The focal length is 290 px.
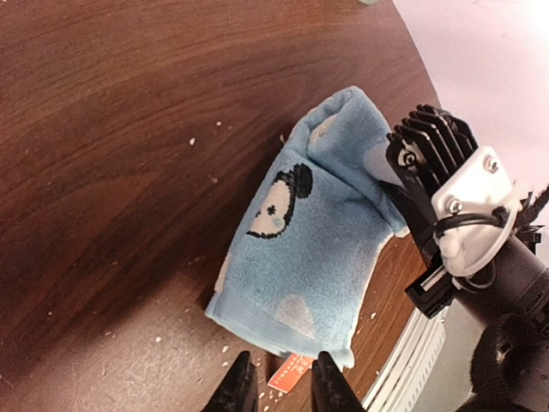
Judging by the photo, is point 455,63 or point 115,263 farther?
point 455,63

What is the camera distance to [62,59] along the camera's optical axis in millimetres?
105

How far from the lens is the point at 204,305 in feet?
0.498

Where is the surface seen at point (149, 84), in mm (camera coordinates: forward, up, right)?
(138, 72, -73)

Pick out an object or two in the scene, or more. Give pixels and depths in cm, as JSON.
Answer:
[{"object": "orange tag", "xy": [290, 373], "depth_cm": 17.6}]

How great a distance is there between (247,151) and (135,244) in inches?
3.46

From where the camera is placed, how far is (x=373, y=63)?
0.960ft

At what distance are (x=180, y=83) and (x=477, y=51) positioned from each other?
50.9 cm

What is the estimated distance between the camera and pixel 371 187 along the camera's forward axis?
20.5 centimetres

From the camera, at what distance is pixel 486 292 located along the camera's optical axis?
127mm

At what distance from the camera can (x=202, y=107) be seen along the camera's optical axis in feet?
0.520

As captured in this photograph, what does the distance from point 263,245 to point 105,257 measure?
3.41 inches

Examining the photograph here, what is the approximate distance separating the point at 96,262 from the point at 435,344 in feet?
1.376

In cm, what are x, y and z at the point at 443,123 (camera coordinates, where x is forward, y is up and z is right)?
(9.6, 3.5, 6.2)

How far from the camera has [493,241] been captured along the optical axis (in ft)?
0.338

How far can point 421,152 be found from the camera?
0.329 feet

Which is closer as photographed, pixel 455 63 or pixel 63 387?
pixel 63 387

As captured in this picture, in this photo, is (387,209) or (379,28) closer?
(387,209)
